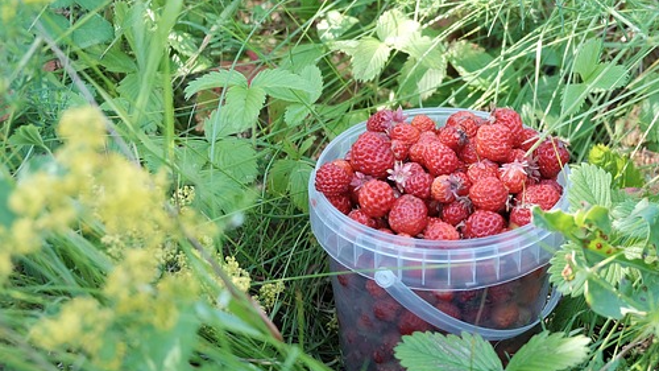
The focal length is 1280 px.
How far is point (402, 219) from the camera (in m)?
0.64
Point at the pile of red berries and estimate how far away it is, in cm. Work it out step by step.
Pixel: (444, 176)
Endpoints: (315, 181), (566, 163)
Size in pixels = √((566 - 315)² + (181 - 163)²) = 252 px
True size ≈ 13.0 cm
Distance = focal length × true size / size in pixels = 1280 × 13.0 / 252 = 66.0 cm
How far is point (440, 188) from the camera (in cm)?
65.3
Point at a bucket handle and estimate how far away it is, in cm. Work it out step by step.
Pixel: (450, 320)
Endpoints: (374, 281), (535, 325)
Size in pixels = √((535 - 374)² + (325 - 281)²) = 167 px
True size ≈ 8.4 cm
Distance = focal length × true size / size in pixels = 1280 × 8.4 / 167 = 64.4 cm
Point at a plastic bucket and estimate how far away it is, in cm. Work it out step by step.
Pixel: (427, 283)
Endpoints: (332, 277), (559, 296)
Size in pixels = √((559 - 332)² + (296 - 277)²) = 228 px
True size ≈ 11.5 cm
Distance = focal length × true size / size in pixels = 1280 × 11.5 / 228 = 64.6 cm
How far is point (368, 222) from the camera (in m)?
0.65
